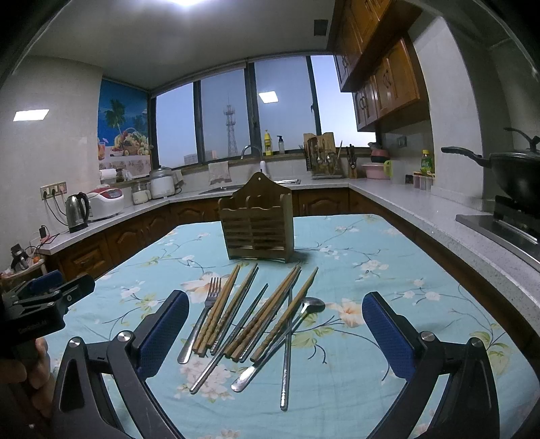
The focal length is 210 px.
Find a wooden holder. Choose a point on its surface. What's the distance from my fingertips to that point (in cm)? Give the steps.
Where the fingertips would meet: pixel (276, 289), depth ≈ 12.9 cm
Wooden holder: pixel (256, 228), depth ≈ 42.8 cm
Forward = object depth - fingertip depth = 42.8 - 12.9 = 29.9 cm
Right of the fingertips ≈ -3.8 cm
Down from the fingertips ≈ -4.4 cm
Total distance = sqrt(forward^2 + right^2 + down^2) = sqrt(29.9^2 + (-3.8)^2 + (-4.4)^2) = 30.5 cm
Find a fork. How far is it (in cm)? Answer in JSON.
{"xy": [202, 315], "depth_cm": 27.7}
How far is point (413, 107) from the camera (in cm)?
79.3
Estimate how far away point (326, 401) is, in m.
0.138
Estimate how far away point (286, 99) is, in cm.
189.9
